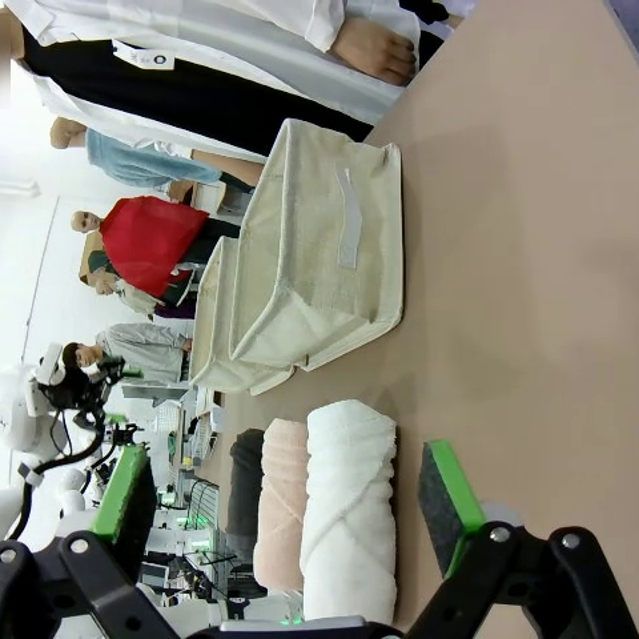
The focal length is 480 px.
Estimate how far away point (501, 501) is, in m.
0.302
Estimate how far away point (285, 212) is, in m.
0.443
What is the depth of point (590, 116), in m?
0.259
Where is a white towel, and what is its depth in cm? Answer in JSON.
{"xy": [348, 513], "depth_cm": 39.1}
